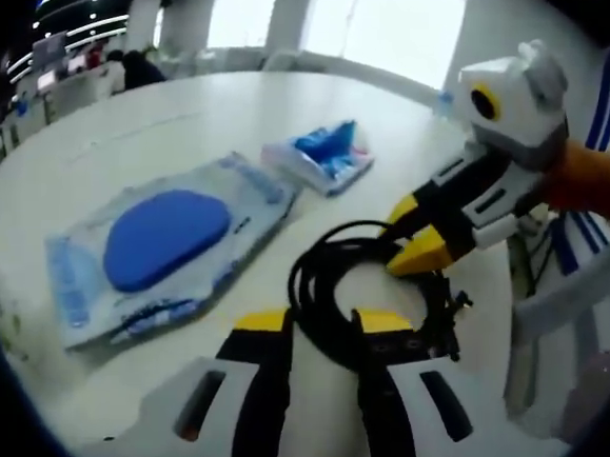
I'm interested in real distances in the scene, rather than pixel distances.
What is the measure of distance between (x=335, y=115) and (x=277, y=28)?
9.429 ft

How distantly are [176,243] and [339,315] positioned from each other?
0.387ft

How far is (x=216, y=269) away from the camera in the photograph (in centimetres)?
13.4

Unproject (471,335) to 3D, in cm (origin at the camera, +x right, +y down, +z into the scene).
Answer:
(12.7, 8.7, 12.4)

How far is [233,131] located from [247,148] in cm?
7.2

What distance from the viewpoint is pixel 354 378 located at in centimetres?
10.3

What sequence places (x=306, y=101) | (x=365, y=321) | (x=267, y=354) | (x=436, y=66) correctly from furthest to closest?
(x=436, y=66)
(x=306, y=101)
(x=365, y=321)
(x=267, y=354)

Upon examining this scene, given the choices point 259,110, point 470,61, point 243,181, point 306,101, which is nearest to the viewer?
point 243,181

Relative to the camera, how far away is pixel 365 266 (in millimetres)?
164

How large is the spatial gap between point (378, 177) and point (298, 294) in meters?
0.201

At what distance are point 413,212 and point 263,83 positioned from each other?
0.776 metres

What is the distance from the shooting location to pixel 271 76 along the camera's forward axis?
88.5 centimetres

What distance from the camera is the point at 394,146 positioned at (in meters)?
0.381

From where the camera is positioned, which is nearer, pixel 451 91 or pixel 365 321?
pixel 365 321

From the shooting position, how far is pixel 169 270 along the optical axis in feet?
0.415

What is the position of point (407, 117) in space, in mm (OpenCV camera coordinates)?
(366, -400, 676)

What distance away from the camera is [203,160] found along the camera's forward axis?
0.238 metres

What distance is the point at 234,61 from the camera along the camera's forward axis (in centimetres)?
180.7

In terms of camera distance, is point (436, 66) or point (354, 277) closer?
point (354, 277)

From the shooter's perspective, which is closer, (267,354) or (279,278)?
(267,354)

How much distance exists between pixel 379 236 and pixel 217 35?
14.807 feet

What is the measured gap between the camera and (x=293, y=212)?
7.77 inches

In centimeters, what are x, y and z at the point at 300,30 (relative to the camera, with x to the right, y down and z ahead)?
(-10.6, -238.4, 191.1)
